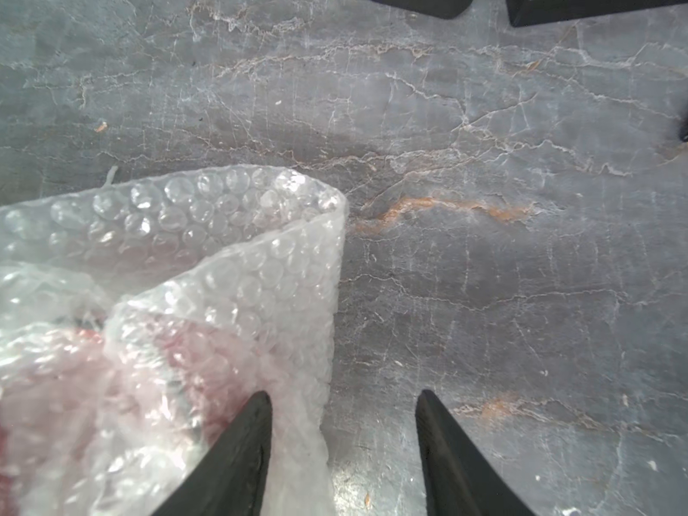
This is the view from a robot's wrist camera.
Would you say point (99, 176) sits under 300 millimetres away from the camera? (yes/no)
Yes.

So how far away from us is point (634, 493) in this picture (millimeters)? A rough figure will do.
About 150 millimetres.

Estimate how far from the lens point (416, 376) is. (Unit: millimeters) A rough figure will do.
About 166 millimetres.

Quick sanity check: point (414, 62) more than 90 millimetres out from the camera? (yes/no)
Yes.

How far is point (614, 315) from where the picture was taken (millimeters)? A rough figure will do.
About 163 millimetres.

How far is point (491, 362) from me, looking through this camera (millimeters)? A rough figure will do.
About 165 millimetres.

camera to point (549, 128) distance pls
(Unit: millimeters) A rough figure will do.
About 178 millimetres.

